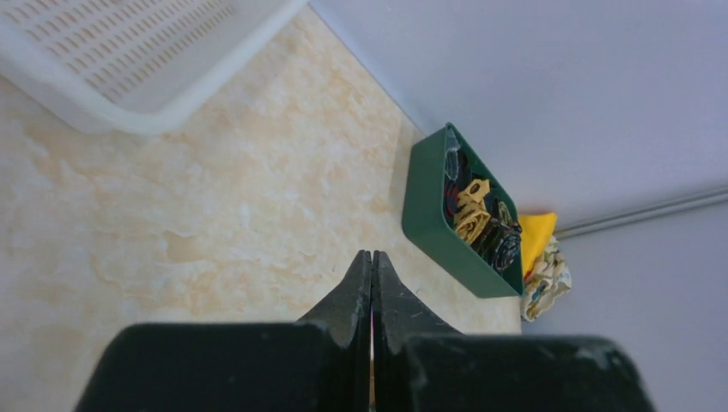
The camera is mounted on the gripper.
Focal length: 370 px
**Question:** How far apart are the jaw tips and the white basket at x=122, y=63?
**Answer:** 327 millimetres

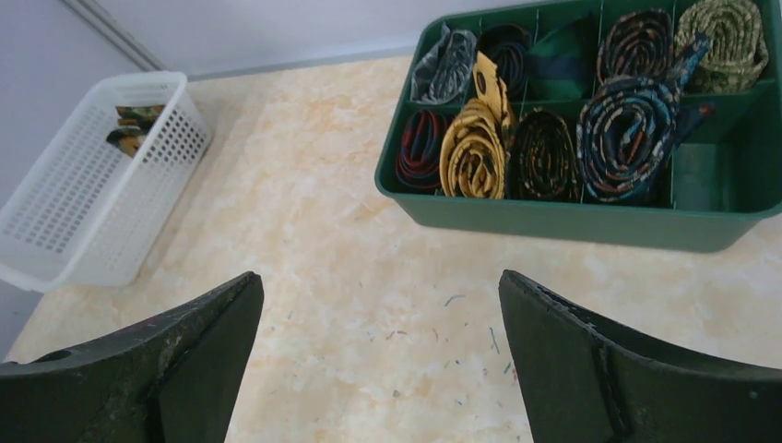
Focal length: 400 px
**Question:** How far apart are the jaw tips and the necktie at x=636, y=48?
**Answer:** 354 millimetres

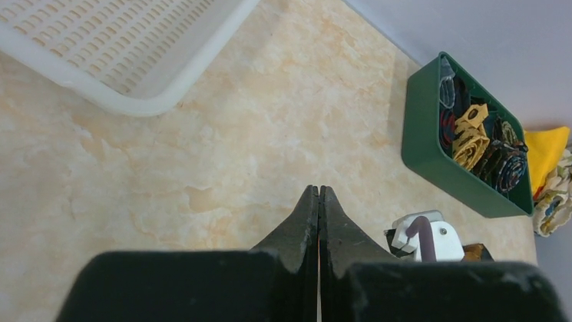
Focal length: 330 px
**Question:** How far apart are the jaw tips and the white basket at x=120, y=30?
**Answer:** 332 millimetres

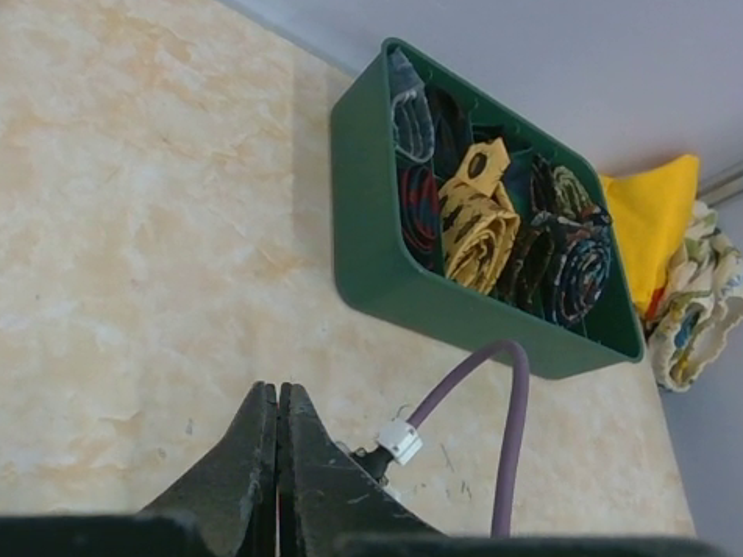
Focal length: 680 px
**Question:** How far apart are the jaw tips and the green bin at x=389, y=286?
**Answer:** 354 millimetres

